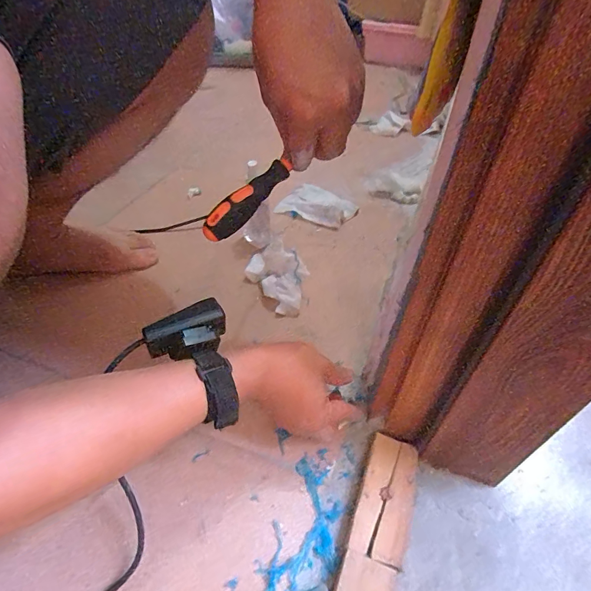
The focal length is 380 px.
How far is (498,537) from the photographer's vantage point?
1.147 feet

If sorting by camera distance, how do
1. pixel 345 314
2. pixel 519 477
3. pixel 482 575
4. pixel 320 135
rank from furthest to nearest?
pixel 345 314
pixel 519 477
pixel 482 575
pixel 320 135

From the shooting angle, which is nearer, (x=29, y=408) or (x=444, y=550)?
(x=29, y=408)

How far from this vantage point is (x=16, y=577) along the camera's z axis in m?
0.317

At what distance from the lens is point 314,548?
340mm

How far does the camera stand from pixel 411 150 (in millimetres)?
950

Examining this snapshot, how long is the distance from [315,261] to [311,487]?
0.342 metres

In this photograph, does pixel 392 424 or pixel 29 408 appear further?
pixel 392 424

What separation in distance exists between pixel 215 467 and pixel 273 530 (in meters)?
0.080

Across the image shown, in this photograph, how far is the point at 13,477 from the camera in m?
0.207

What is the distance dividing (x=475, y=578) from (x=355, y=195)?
0.614 metres

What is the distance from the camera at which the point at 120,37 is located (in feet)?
1.130

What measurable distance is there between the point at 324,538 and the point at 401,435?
0.121 metres

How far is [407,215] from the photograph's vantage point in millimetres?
716

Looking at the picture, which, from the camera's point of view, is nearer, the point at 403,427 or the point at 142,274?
the point at 403,427

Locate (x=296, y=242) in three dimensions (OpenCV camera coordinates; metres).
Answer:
(0.001, -0.090, 0.648)

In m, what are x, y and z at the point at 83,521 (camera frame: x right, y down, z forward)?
(-0.189, 0.201, 0.343)

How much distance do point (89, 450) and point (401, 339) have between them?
241mm

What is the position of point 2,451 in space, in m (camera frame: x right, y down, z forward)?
(-0.159, 0.084, 0.209)

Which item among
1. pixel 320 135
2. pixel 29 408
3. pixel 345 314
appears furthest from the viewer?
pixel 345 314

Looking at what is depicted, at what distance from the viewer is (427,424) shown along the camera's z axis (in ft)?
1.185

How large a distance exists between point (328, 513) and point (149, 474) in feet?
0.578

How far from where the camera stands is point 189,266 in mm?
606
